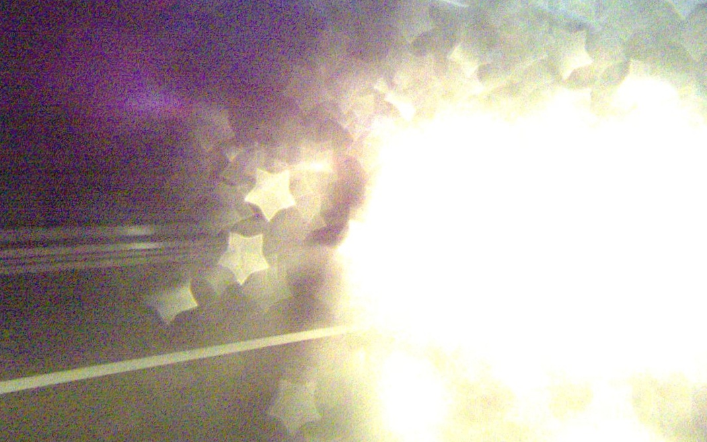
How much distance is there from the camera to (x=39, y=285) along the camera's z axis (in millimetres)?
8254

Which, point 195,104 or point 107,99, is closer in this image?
point 107,99

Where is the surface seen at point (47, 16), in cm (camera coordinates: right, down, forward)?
(-539, -349, 1174)

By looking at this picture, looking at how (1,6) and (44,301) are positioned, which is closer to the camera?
(44,301)

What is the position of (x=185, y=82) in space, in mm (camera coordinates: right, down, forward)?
(-3575, -2858, 14095)

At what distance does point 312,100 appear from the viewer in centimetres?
1674

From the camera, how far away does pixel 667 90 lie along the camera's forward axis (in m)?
4.98

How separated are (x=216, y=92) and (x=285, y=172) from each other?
2.50 meters

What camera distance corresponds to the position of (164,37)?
13.2 metres

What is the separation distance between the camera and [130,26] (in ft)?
44.6

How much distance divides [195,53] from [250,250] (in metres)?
5.16

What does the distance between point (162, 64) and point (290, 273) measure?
658 centimetres

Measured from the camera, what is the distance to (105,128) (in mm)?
11887

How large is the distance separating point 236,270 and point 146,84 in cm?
482

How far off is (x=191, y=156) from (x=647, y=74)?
10.5 metres

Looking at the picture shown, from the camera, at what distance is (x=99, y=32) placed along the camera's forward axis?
39.7 ft

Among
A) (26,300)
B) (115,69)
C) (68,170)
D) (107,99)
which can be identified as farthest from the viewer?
(115,69)

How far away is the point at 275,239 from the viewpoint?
400 inches

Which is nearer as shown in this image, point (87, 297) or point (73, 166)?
point (87, 297)

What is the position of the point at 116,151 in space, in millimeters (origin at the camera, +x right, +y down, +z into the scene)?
(-4333, -1240, 12286)

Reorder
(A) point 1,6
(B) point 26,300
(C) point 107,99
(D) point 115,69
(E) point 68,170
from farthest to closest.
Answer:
(D) point 115,69, (E) point 68,170, (A) point 1,6, (C) point 107,99, (B) point 26,300

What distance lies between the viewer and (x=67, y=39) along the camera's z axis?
11787 millimetres

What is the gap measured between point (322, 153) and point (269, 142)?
9.00ft
